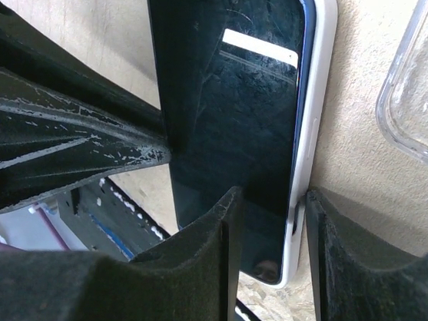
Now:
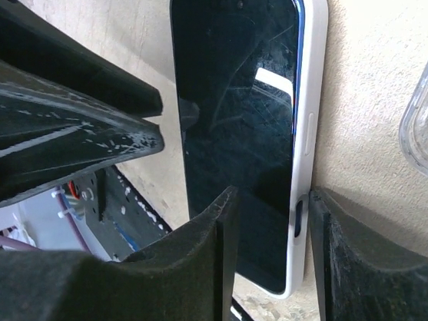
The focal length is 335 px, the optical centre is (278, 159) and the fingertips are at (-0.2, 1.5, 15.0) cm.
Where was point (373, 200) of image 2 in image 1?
[353, 177]
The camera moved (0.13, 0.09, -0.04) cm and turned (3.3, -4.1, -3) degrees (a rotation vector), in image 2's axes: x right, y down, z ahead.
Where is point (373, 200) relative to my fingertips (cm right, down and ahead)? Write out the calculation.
In image 1: (353, 177)
Lens distortion: small
With the camera's turn undone = (353, 177) rotated by (-3.3, 4.1, 3) degrees = (377, 202)
Parallax in x = 377 - 373 = 4 px, too small to triangulate
Depth ≈ 13.4 cm
Right of the camera = (x - centre x) * depth / focal length = (373 - 278) * 13.4 / 335 = 3.8 cm
Down from the camera = (y - centre y) * depth / focal length = (200 - 159) * 13.4 / 335 = 1.6 cm
Offset = (right, down, depth) - fingertips = (3.8, 1.6, 13.4) - (-0.2, 1.5, 15.0) = (4.0, 0.1, -1.6) cm
Would closing now pinch that exact spot? maybe
